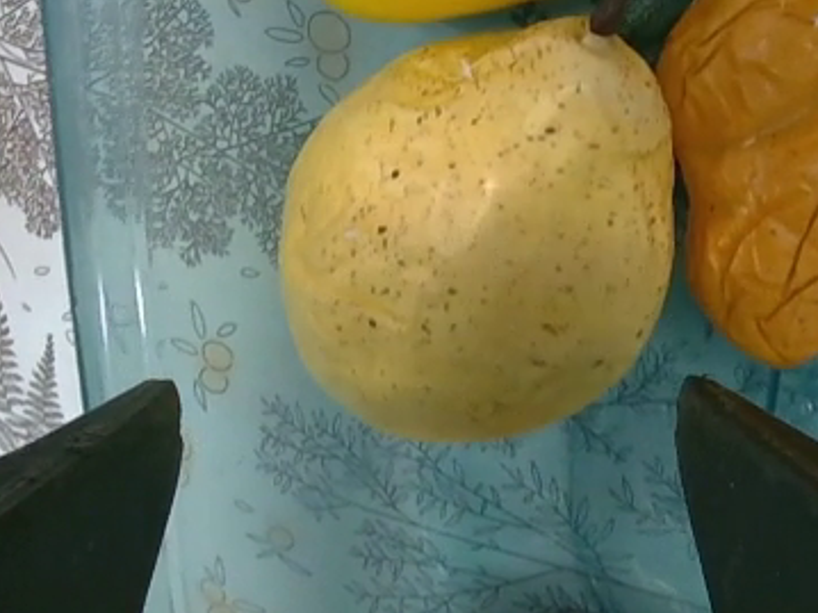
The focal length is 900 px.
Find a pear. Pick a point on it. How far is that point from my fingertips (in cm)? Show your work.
Where the fingertips would meet: at (427, 403), depth ≈ 14.9 cm
Pear: at (477, 242), depth ≈ 13.8 cm
Forward = object depth - fingertip depth = 13.8 - 14.9 = -1.1 cm
Right of the fingertips ≈ 0.8 cm
Down from the fingertips ≈ -2.6 cm
Total distance = √(forward² + right² + down²) = √((-1.1)² + 0.8² + (-2.6)²) = 2.9 cm
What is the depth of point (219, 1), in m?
0.219
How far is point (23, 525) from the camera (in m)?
0.093
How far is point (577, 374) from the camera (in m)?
0.153
